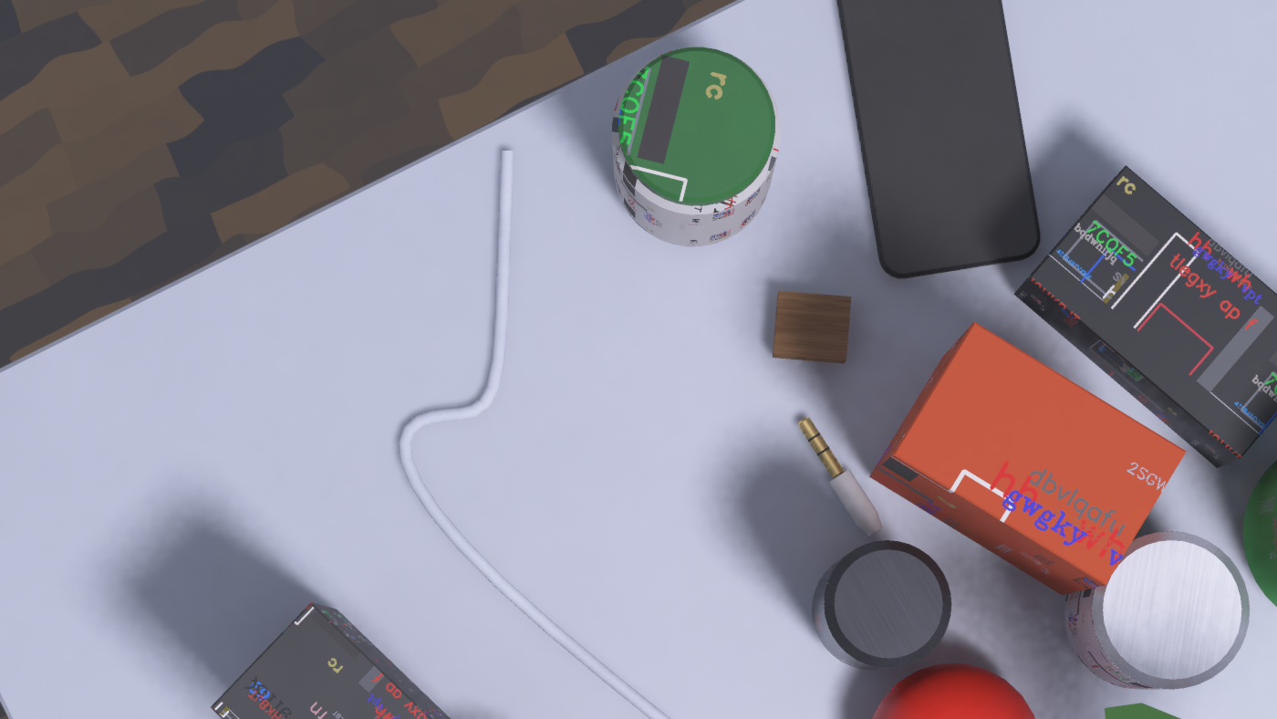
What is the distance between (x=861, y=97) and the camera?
1.84m

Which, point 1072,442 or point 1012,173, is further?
point 1012,173

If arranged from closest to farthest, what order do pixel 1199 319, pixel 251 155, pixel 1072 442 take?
pixel 1072 442 → pixel 1199 319 → pixel 251 155

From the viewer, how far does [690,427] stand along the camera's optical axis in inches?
72.24

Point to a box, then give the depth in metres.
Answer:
(1027, 463), 1.657 metres

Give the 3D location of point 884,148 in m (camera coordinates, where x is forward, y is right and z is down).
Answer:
(1.837, 0.111, -0.095)

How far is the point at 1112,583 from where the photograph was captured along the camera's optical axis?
5.600 ft

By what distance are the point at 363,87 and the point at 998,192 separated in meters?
0.92

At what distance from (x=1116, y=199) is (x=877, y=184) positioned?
4.71 inches

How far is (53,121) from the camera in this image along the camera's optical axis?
8.782 feet

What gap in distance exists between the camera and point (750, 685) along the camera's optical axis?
71.87 inches

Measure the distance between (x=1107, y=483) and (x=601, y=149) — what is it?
315 mm

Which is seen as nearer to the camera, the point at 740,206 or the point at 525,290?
the point at 740,206

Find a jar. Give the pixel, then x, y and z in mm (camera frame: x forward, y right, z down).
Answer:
(694, 145), at (1694, 23, -89)

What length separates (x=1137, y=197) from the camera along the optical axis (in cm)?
177.0

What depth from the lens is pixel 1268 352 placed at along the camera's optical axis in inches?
69.45

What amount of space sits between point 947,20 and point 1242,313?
0.20 meters

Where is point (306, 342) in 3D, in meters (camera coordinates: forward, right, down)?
(1.838, -0.149, -0.008)

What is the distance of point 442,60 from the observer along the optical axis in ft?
8.79
